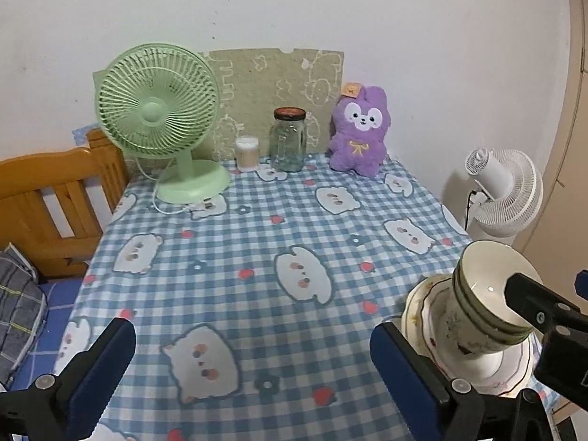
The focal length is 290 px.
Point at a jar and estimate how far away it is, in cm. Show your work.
Position in the image: (288, 140)
Edges: (269, 139), (306, 140)
Apparent size = √((306 − 269)² + (140 − 139)²) = 37 px
True size ≈ 8.1 cm
Distance = focal length × true size / apparent size = 290 × 8.1 / 37 = 63.5 cm
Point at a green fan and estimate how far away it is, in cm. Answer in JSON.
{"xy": [161, 116], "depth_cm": 41.8}
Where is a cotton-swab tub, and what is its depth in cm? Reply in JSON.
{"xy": [247, 153], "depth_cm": 63.6}
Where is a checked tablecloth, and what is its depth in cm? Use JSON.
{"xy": [248, 286], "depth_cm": 40.6}
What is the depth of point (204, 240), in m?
0.488
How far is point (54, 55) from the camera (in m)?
0.468
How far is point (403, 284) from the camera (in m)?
0.387
